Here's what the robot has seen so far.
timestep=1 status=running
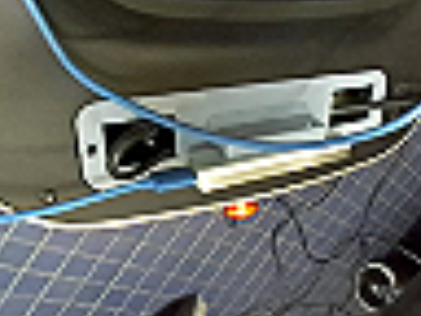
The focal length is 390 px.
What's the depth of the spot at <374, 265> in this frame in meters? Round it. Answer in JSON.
{"answer_m": 1.02}
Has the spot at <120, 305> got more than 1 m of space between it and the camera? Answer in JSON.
{"answer": false}
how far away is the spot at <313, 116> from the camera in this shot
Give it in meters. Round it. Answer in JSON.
{"answer_m": 0.26}
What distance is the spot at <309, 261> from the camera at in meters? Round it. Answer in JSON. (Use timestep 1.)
{"answer_m": 0.92}
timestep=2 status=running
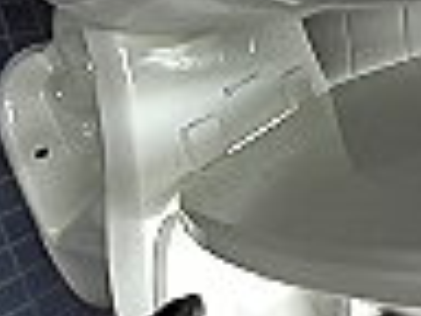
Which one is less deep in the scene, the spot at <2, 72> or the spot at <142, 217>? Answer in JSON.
{"answer": "spot at <142, 217>"}
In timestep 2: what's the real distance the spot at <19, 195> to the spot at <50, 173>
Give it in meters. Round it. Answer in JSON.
{"answer_m": 0.06}
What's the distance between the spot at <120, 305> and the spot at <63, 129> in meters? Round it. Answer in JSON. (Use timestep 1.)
{"answer_m": 0.61}
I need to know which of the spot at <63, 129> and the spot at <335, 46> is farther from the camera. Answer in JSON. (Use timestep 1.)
{"answer": "spot at <335, 46>"}
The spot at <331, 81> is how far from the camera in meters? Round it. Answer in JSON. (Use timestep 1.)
{"answer_m": 0.26}
